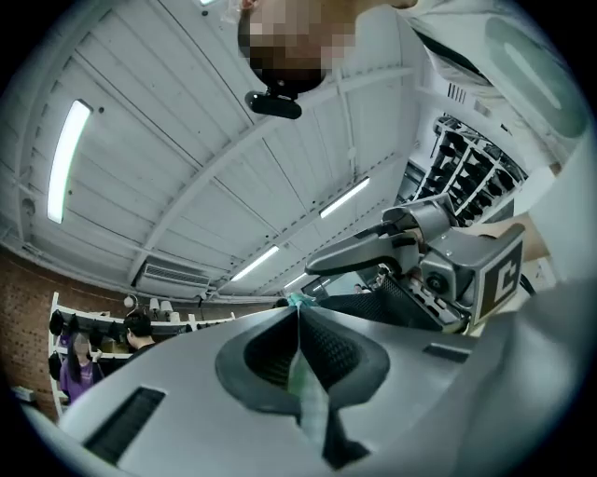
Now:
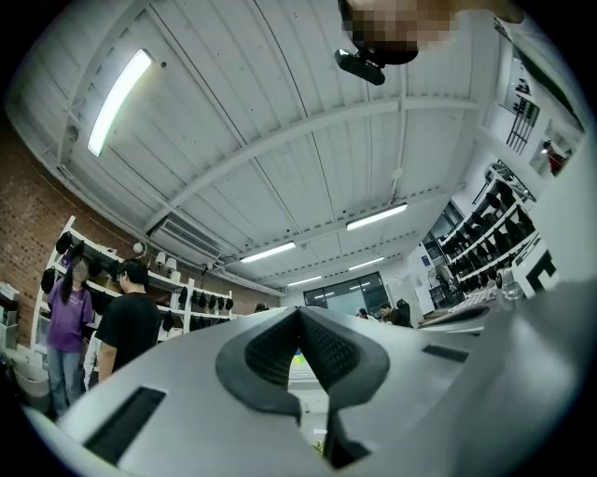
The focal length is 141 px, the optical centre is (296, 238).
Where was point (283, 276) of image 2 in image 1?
[276, 280]
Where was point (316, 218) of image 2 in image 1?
[290, 216]
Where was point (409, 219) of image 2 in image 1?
[375, 190]
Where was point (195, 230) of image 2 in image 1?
[177, 265]
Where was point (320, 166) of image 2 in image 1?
[278, 166]
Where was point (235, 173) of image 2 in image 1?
[199, 198]
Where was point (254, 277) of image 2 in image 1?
[249, 291]
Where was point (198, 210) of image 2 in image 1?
[173, 244]
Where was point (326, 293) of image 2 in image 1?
[323, 282]
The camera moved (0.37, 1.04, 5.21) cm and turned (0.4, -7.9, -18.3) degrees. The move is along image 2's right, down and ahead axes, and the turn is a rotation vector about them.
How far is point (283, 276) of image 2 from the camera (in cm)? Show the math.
Match in image 1: (276, 280)
Lens distortion: small
Without the rotation = (276, 280) rotated by (-0.4, 7.9, 18.3) degrees = (283, 275)
Shift in y = 275 - 276 = -1 px, too small to triangulate
Depth ≈ 486.5 cm
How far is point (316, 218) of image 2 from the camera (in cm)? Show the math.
Match in image 1: (290, 216)
Lens distortion: small
Without the rotation = (290, 216) rotated by (-0.4, 7.9, 18.3) degrees = (316, 219)
Shift in y = 219 - 218 = 1 px, too small to triangulate
Depth ≈ 272.7 cm
